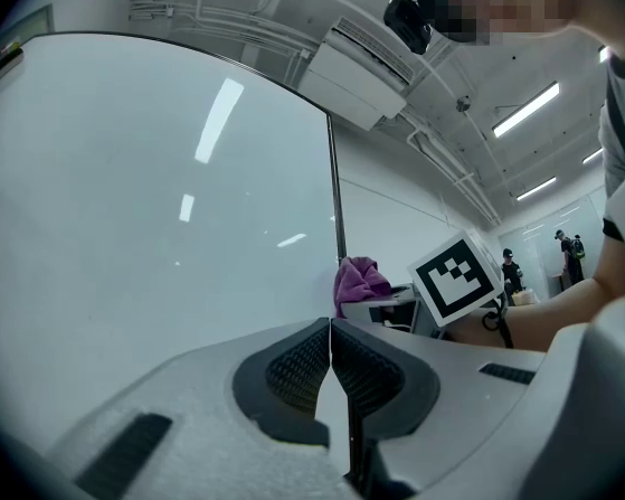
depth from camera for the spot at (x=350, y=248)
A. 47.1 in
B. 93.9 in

A

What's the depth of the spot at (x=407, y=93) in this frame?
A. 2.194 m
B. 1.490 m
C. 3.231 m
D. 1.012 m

B

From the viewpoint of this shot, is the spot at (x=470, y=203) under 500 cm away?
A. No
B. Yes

B

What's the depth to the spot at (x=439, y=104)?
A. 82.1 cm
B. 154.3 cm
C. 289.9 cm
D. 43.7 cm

B

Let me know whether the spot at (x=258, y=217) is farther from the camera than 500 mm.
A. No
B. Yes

A

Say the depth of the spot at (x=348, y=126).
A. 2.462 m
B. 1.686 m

B

